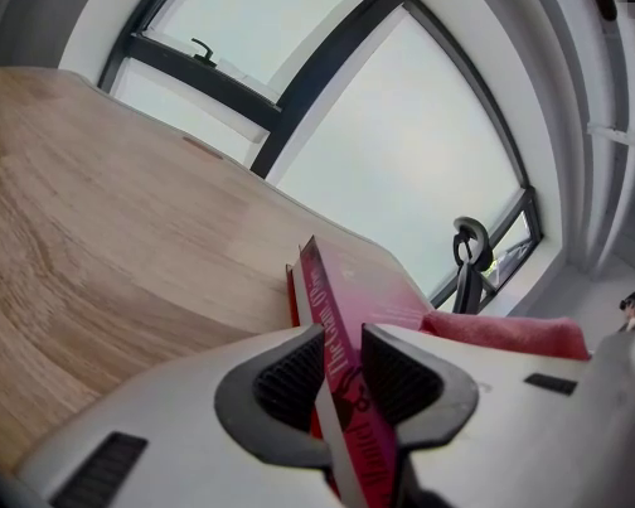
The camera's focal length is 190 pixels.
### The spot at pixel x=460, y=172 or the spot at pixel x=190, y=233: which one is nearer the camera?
the spot at pixel x=190, y=233

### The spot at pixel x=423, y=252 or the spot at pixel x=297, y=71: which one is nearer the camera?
the spot at pixel x=297, y=71

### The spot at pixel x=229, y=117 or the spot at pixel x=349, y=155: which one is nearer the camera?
the spot at pixel x=229, y=117

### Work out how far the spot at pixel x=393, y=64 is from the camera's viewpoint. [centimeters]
58.1 cm

